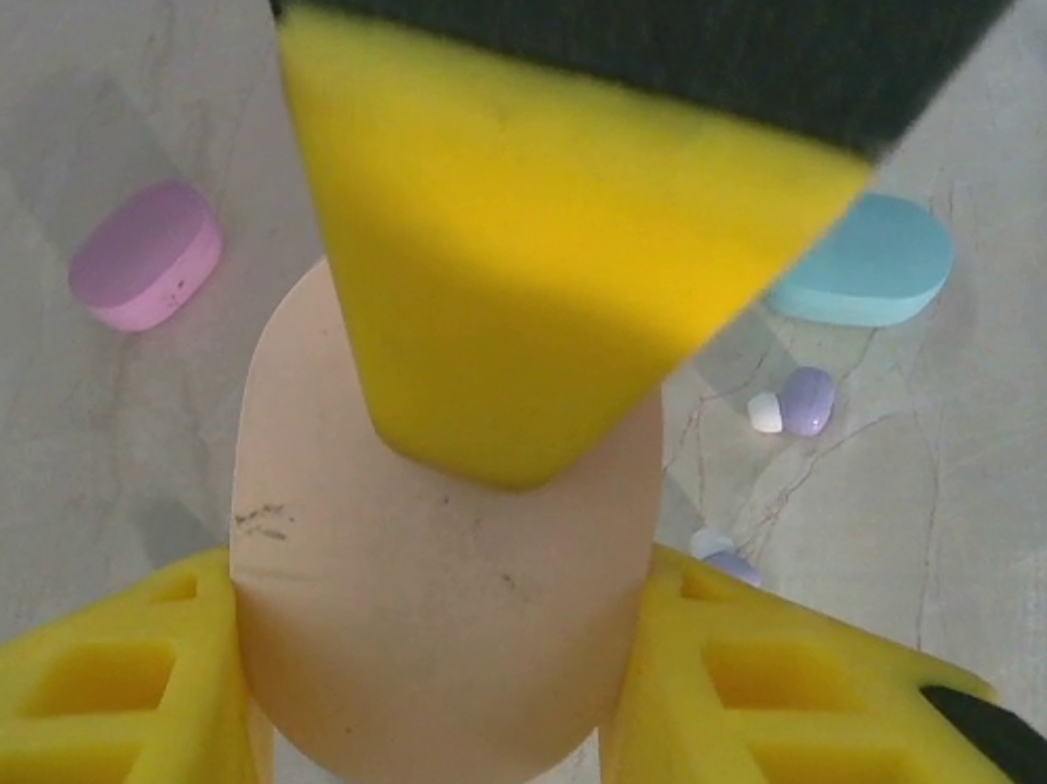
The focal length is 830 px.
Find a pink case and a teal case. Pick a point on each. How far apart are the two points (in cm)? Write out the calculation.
Pink case: pixel (150, 258), depth ≈ 30.1 cm
Teal case: pixel (862, 260), depth ≈ 25.5 cm
Offset across the image ≈ 23.6 cm
Depth offset = 30.1 − 25.5 = 4.6 cm
Total distance = √(offset across the image² + depth offset²) = √(23.6² + 4.6²) = 24.0 cm
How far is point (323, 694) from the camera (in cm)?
7.5
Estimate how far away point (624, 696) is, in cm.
7.4
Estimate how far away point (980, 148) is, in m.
0.295
